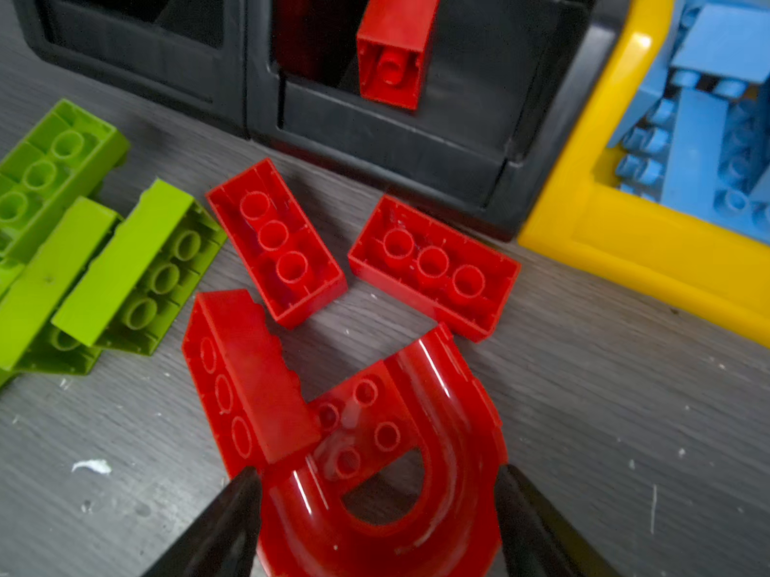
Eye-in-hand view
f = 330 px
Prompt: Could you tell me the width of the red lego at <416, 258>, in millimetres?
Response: about 35 mm

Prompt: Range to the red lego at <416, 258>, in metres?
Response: about 0.140 m

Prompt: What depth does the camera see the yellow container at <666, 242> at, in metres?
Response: about 0.113 m

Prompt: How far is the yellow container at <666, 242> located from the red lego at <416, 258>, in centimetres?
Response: about 8.8 cm

